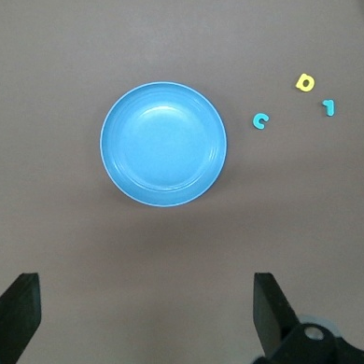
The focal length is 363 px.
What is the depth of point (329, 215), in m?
0.600
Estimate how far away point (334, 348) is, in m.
0.098
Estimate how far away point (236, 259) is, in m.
0.613
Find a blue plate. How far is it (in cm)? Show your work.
Position in the image: (163, 144)
Edges: (100, 144), (227, 144)
Apparent size = 227 − 100 = 127 px
Real size ≈ 19.8 cm
Depth = focal length × real size ÷ apparent size = 363 × 19.8 ÷ 127 = 56.6 cm
